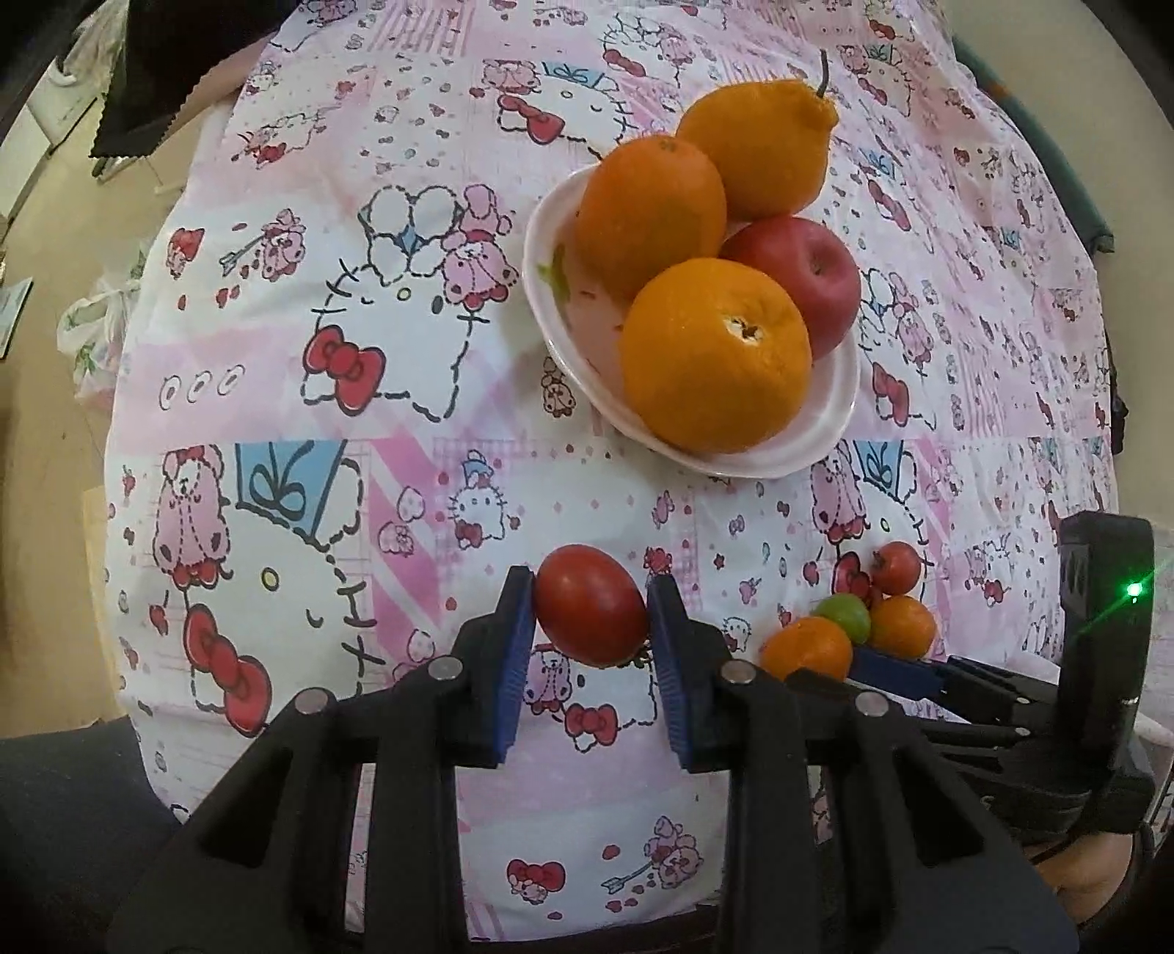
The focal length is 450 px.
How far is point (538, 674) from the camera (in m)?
0.17
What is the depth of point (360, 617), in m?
0.15
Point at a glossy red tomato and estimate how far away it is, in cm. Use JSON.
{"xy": [591, 602], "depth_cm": 10.8}
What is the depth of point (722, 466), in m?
0.19
